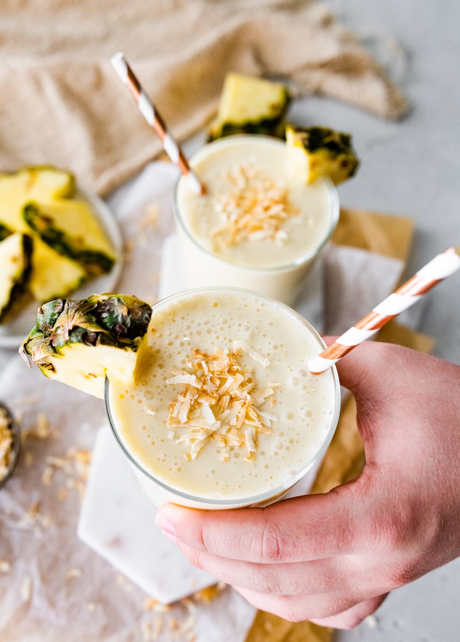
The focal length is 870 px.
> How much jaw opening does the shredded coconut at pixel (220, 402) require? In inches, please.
1.7 inches.
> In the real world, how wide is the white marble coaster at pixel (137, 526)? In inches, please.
4.5 inches.
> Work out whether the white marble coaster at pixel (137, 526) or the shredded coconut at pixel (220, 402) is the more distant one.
The white marble coaster.
